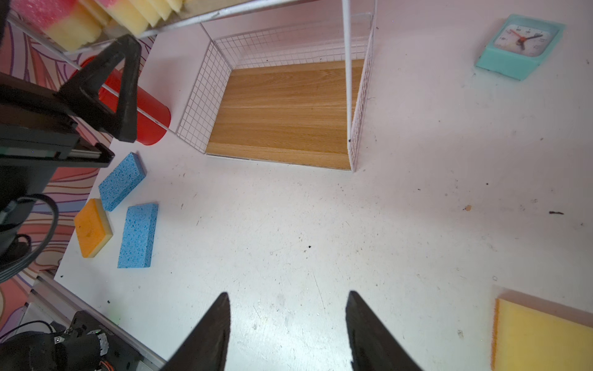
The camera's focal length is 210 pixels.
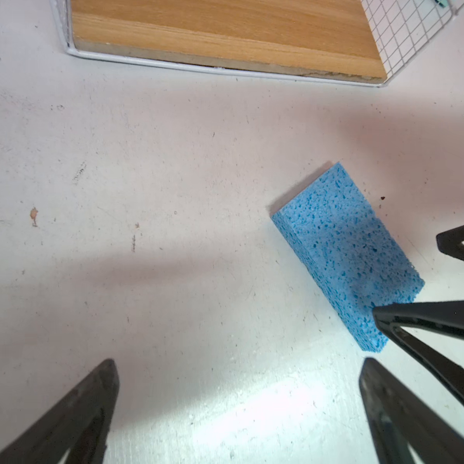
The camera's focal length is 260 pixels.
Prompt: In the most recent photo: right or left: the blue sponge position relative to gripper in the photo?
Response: Right

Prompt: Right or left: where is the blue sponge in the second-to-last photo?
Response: Left

